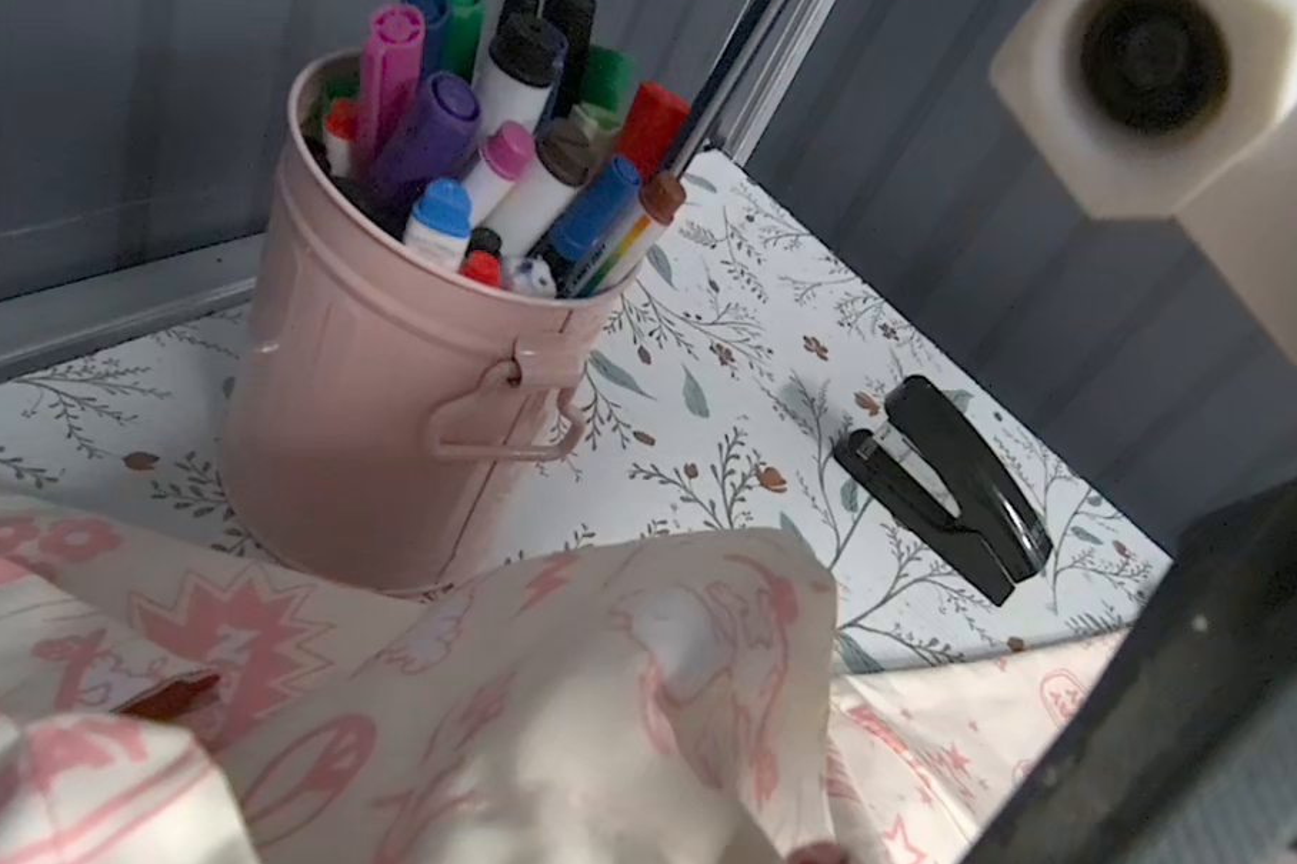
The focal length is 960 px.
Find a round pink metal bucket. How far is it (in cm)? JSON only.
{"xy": [404, 373], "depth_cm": 23.5}
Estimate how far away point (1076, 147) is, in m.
0.11
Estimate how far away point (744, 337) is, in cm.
48.2
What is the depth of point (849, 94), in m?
0.62
